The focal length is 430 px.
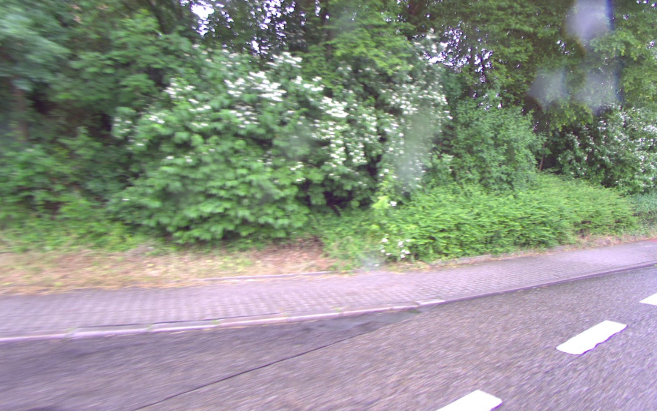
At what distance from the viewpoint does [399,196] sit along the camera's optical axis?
28.6 ft

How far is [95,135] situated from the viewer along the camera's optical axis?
9226 mm

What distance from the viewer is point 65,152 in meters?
7.56

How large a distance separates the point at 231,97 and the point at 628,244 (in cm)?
1110

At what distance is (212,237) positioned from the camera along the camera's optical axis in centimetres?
770

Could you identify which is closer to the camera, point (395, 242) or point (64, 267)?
point (64, 267)

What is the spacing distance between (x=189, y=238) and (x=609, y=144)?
13.8 metres

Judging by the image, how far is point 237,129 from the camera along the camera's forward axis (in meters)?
7.15

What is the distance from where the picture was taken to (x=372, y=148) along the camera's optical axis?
27.3ft

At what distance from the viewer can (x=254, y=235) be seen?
26.5 feet

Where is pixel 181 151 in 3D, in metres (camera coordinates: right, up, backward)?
(-2.48, 0.88, -7.22)

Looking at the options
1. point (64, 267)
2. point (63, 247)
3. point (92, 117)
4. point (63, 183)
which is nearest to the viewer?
point (64, 267)

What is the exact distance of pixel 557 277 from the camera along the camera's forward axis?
7.60m

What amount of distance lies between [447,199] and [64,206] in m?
7.45

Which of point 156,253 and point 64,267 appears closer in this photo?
point 64,267

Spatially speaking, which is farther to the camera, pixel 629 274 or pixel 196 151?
pixel 629 274

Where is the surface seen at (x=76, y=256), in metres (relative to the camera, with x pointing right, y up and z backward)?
(-4.18, -0.82, -7.11)

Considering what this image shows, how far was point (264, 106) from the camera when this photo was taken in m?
7.98

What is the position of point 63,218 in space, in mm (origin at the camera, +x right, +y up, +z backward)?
(-4481, -206, -7254)

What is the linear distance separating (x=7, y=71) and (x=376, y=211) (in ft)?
20.3

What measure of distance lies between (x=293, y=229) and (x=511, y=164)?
610 cm

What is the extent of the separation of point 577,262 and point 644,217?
6.64 meters

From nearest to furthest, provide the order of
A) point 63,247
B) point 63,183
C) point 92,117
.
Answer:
1. point 63,247
2. point 63,183
3. point 92,117
